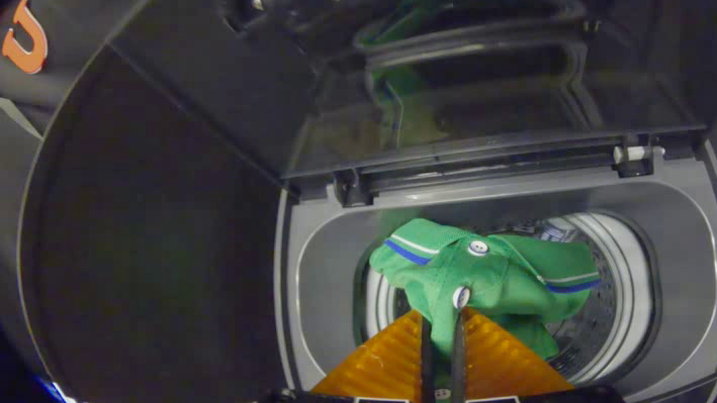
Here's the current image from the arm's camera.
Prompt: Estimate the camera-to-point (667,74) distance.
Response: 10.5 centimeters

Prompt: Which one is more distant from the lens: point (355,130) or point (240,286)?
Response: Point (240,286)

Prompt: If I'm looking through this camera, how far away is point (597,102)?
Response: 14.5 centimeters

